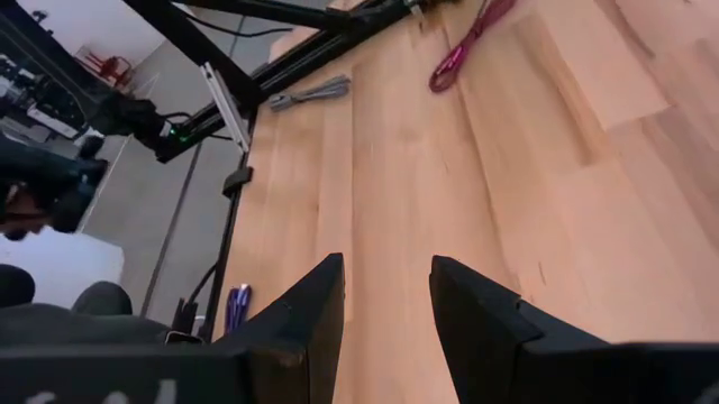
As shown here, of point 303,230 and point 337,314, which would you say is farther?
point 303,230

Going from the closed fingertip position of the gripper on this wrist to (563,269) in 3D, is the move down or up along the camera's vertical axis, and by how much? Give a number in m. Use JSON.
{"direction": "down", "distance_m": 0.027}

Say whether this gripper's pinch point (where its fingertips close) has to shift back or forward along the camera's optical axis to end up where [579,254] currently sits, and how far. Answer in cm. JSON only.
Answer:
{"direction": "forward", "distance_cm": 13.7}

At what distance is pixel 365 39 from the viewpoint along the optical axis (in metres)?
0.53

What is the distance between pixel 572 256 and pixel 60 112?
18.651 ft

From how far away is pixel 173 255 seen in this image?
89.81 inches

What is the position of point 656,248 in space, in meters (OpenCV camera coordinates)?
(0.186, 0.028, 0.223)

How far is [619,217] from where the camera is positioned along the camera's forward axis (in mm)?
243

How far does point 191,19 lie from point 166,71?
4.54m

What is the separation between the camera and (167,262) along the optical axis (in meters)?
2.28

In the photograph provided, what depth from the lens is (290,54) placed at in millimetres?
608

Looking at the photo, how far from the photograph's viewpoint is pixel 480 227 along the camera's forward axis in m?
0.29

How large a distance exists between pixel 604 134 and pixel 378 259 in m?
0.21

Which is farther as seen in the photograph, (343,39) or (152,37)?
(152,37)

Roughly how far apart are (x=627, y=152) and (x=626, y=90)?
5.8cm

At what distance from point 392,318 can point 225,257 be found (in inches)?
10.40

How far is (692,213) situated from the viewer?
0.22 metres

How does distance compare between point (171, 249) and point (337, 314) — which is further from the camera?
point (171, 249)

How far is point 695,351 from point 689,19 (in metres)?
0.37

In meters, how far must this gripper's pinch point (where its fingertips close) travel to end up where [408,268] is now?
0.21

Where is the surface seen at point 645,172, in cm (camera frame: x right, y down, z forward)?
(19.8, -2.2, 24.7)

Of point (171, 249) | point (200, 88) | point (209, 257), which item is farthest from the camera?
point (200, 88)

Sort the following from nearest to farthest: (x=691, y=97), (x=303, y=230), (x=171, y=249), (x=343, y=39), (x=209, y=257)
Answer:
(x=691, y=97), (x=303, y=230), (x=209, y=257), (x=343, y=39), (x=171, y=249)

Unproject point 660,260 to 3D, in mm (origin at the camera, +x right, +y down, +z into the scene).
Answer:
(185, 35, 220)

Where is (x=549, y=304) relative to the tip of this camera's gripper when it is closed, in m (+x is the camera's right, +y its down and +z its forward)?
(0.118, 0.049, 0.132)

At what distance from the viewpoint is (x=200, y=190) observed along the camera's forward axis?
8.171ft

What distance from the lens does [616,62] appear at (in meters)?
0.30
